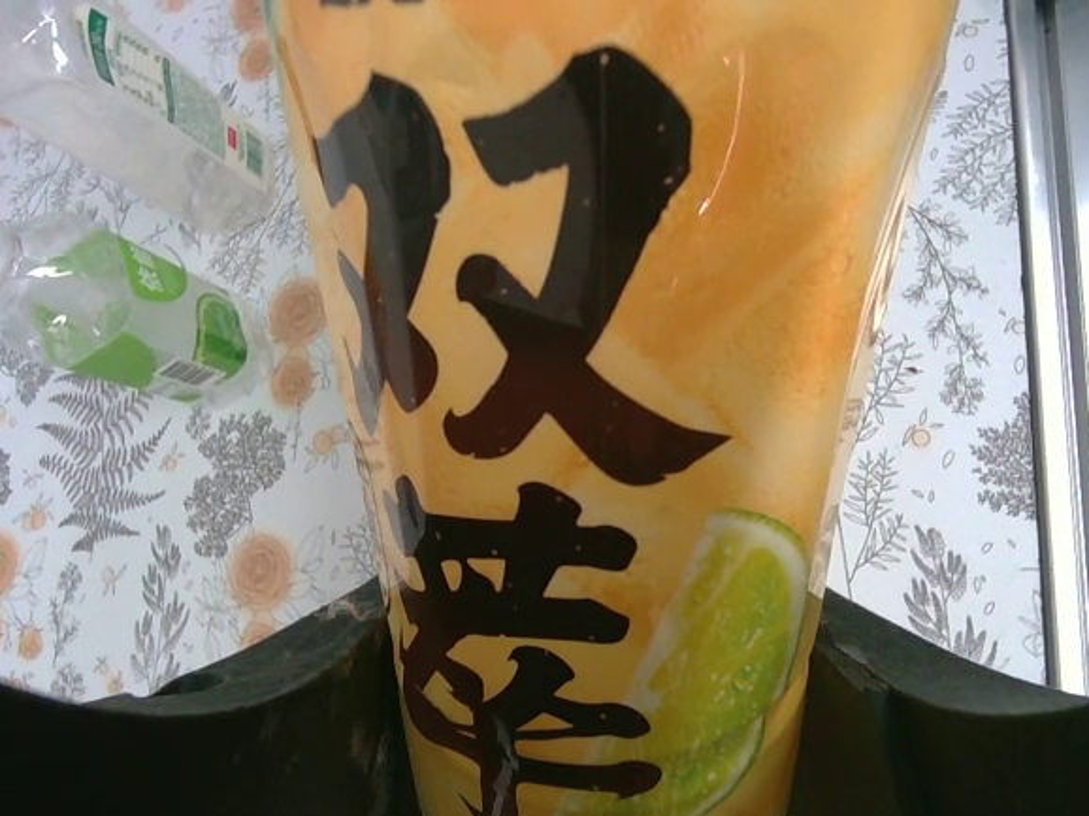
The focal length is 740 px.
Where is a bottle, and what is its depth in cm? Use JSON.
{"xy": [89, 85], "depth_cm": 32.6}
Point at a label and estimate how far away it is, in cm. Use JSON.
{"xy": [127, 61], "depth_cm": 34.3}
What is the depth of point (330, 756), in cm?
7.6
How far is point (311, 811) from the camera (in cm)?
7.2
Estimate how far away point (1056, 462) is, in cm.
30.8
